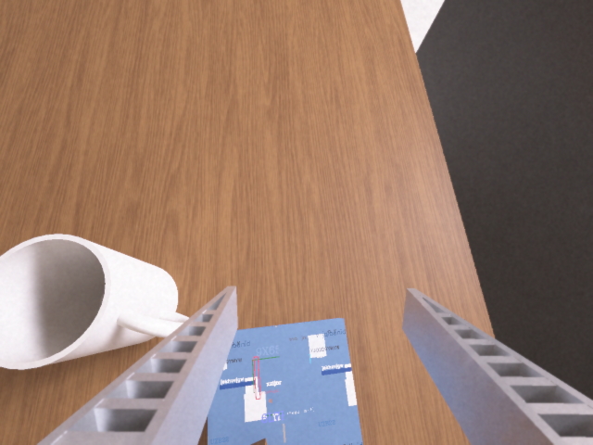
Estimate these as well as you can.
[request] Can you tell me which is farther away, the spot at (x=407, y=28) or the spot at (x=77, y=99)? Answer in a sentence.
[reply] Of the two, the spot at (x=407, y=28) and the spot at (x=77, y=99), the farther is the spot at (x=407, y=28).
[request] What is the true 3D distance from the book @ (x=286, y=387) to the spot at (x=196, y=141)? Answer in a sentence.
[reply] The estimated distance from the spot at (x=196, y=141) to the book @ (x=286, y=387) is 0.267 metres.
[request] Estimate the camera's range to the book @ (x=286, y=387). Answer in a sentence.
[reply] By my estimate, the book @ (x=286, y=387) is 0.220 metres from the camera.
